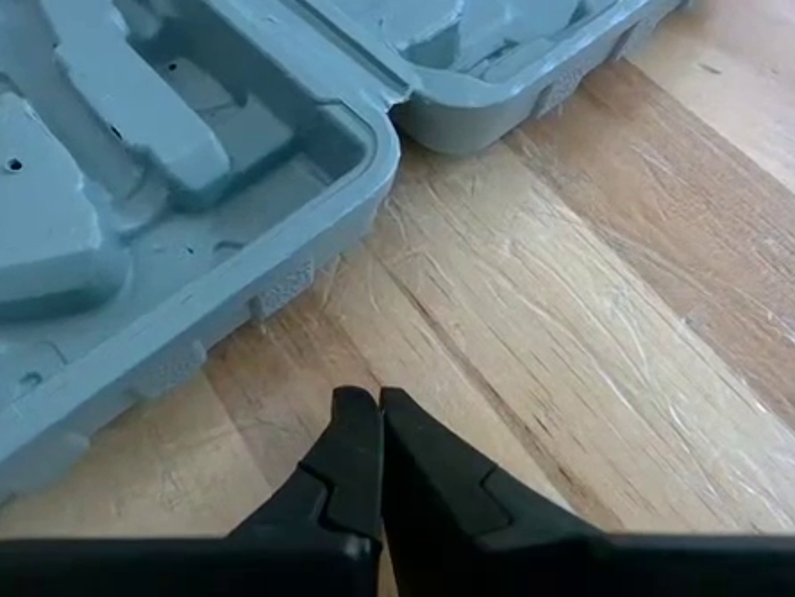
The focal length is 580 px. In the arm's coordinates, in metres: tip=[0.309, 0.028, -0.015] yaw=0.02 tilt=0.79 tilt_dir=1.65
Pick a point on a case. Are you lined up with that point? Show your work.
Case: pixel (175, 176)
Spot straight below the gripper: (383, 425)
Gap right in the picture ≈ -0.041 m
Gap up in the picture ≈ 0.048 m
Picture right, in the arm's axes = (cos(yaw), sin(yaw)) = (cos(0.02), sin(0.02)) = (1.000, 0.020)
Picture up, in the arm's axes = (-sin(yaw), cos(yaw)) = (-0.020, 1.000)
Move = gap right · picture right + gap up · picture up = -0.041 · (1.000, 0.020) + 0.048 · (-0.020, 1.000) = (-0.042, 0.047) m
Goal = tip + move = (0.309, 0.028) + (-0.042, 0.047) = (0.267, 0.075) m
Distance to move = √((-0.042)² + 0.047²) = 0.063 m
Lined up (within 0.02 m)? 0.063 ≥ 0.02, so no
